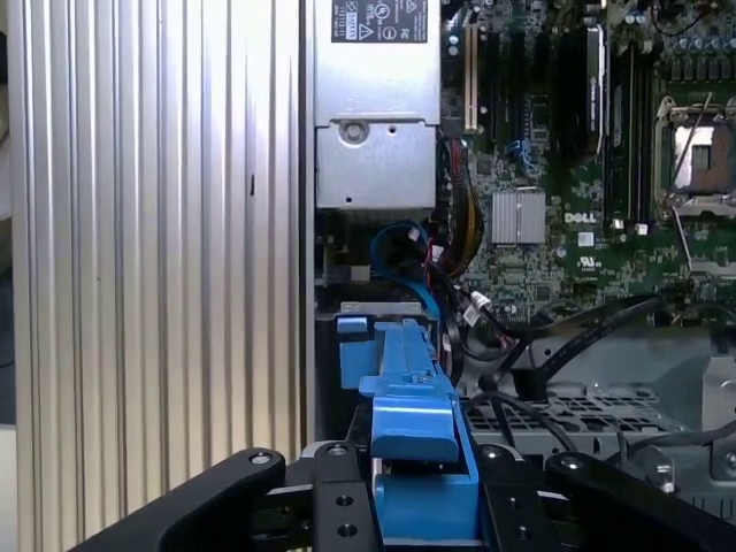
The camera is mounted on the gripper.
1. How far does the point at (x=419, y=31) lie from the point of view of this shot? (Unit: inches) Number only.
9.2
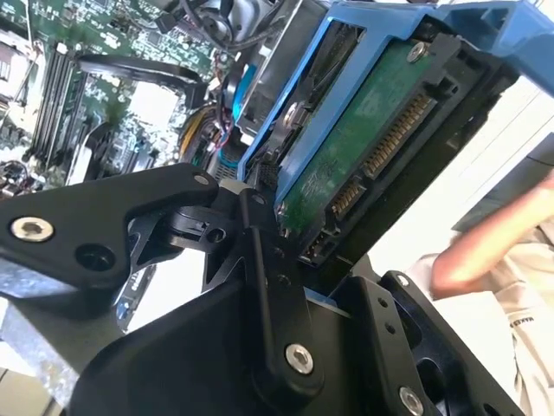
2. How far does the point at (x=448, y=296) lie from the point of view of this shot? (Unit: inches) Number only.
27.0
